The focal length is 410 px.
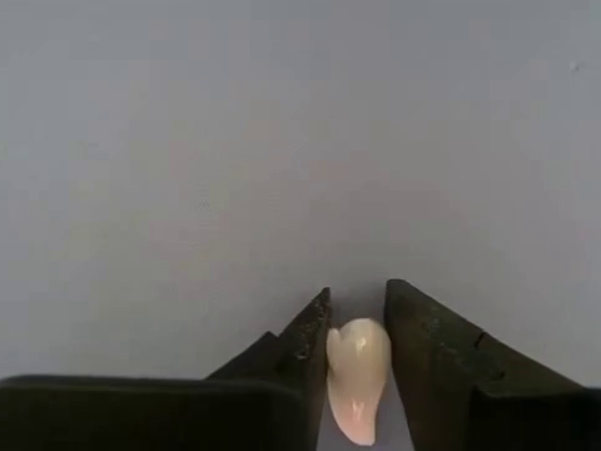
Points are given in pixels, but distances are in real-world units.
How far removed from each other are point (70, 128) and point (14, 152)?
1.6cm

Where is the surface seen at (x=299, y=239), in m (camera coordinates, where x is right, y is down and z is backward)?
(0.000, 0.004, -0.108)

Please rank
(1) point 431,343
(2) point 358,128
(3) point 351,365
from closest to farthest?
1. (1) point 431,343
2. (3) point 351,365
3. (2) point 358,128

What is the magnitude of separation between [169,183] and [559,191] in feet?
0.348

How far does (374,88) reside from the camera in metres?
0.114

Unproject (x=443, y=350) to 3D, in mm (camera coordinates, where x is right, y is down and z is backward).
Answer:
(24, 21, -66)

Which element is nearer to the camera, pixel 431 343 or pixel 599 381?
pixel 431 343

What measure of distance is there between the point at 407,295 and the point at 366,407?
2.8 centimetres

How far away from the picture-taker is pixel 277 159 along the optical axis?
4.37 inches

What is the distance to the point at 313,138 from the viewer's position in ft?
0.367

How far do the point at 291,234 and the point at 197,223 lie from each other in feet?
0.083

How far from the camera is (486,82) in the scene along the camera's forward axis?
0.373 ft

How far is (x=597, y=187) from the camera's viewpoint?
0.355ft

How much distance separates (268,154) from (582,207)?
0.286 feet

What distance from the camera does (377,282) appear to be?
0.105 meters

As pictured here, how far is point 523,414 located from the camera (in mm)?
45

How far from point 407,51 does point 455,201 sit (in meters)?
0.045

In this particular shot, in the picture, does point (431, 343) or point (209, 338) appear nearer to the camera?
point (431, 343)

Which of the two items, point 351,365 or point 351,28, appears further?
point 351,28

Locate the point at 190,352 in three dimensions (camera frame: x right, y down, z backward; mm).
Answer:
(-28, 32, -103)

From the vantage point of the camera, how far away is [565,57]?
114mm

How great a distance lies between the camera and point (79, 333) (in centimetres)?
10.5

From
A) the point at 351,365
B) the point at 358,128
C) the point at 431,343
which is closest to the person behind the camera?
the point at 431,343
